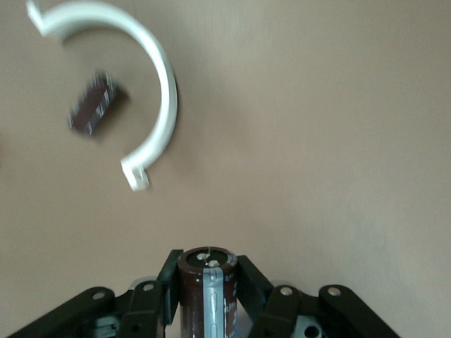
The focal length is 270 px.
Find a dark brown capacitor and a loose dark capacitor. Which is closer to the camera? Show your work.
Dark brown capacitor: pixel (206, 285), depth ≈ 12.6 cm
Loose dark capacitor: pixel (97, 105), depth ≈ 26.7 cm
Depths: 12.6 < 26.7
Closer to the camera: dark brown capacitor
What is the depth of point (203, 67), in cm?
26.6
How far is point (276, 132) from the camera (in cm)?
26.8
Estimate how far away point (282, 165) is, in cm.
27.3
